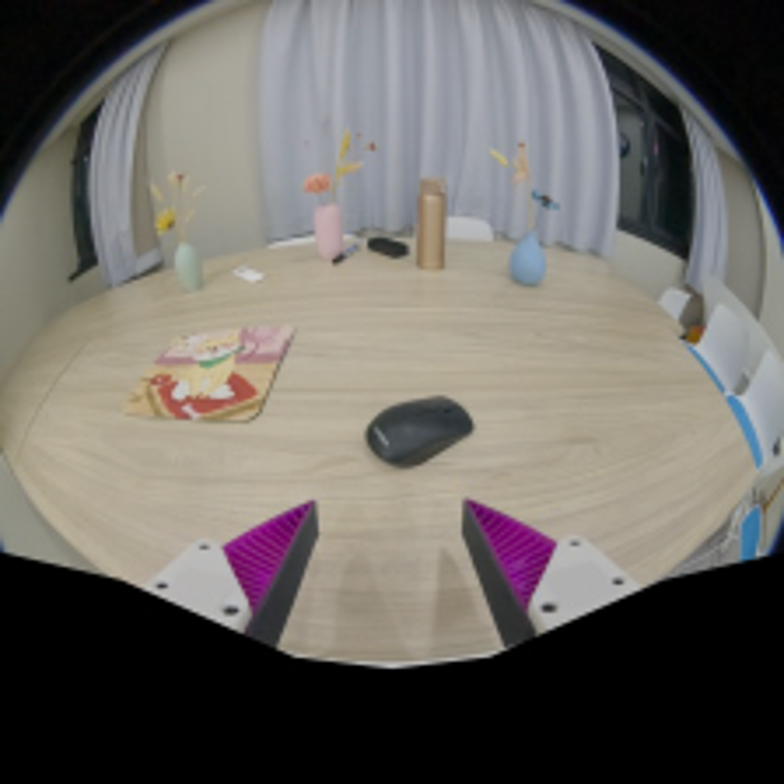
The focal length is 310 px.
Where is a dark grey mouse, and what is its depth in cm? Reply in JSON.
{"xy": [407, 435], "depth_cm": 27.6}
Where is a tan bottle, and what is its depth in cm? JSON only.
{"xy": [432, 229], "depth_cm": 59.7}
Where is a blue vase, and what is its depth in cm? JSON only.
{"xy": [526, 264], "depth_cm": 56.9}
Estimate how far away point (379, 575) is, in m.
0.203
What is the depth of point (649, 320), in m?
0.560
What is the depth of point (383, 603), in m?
0.185
